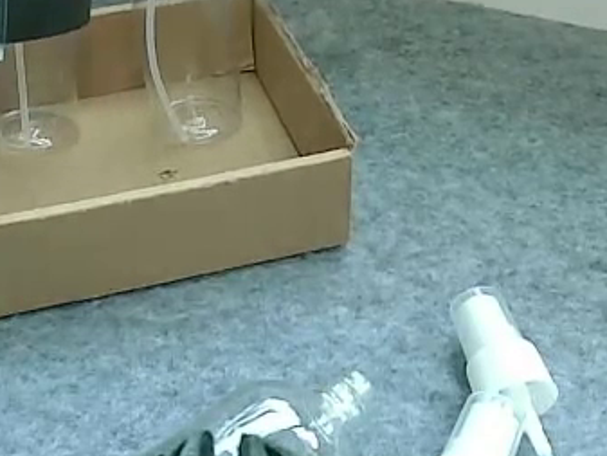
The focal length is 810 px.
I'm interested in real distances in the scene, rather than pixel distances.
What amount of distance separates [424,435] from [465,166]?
5.60 inches

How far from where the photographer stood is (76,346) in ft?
0.888

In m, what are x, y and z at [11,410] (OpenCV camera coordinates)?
(-0.092, 0.057, 0.250)

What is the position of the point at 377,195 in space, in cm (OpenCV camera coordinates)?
(3.0, -1.3, 33.4)

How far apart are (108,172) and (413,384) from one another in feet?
0.547

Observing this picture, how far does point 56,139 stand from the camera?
1.178ft

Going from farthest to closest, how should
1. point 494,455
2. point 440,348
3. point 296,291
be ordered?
point 296,291, point 440,348, point 494,455

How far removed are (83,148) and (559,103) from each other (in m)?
0.217

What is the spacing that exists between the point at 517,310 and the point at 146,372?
0.127 metres

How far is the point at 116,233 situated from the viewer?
0.270 m

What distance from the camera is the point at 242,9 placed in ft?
1.282

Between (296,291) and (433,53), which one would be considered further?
(433,53)

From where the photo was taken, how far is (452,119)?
376 millimetres

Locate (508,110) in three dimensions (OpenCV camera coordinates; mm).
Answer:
(93, -53, 380)

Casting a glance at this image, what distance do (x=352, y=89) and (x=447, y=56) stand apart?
0.057 meters

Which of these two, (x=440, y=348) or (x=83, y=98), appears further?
(x=83, y=98)

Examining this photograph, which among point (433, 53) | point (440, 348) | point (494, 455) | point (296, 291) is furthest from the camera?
point (433, 53)

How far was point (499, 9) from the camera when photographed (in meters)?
0.459

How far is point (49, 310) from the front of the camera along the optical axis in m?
0.285

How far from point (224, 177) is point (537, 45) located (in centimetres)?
22.5

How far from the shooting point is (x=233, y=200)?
0.907 ft

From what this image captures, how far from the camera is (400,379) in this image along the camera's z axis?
0.256 m

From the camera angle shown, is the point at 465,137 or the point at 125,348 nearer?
the point at 125,348
